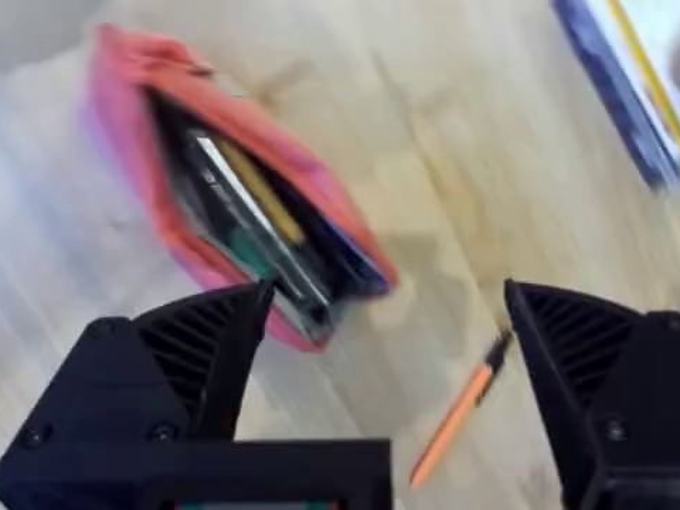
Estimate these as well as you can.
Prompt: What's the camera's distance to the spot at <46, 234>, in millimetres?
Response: Approx. 356 mm

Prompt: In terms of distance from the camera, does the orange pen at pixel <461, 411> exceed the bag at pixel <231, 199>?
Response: Yes

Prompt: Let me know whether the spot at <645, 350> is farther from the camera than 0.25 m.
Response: No

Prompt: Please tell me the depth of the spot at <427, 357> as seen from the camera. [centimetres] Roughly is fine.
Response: Approx. 41 cm

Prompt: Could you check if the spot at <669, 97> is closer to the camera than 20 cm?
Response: No

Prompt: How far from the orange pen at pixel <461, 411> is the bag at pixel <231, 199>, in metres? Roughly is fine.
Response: Approx. 0.24 m

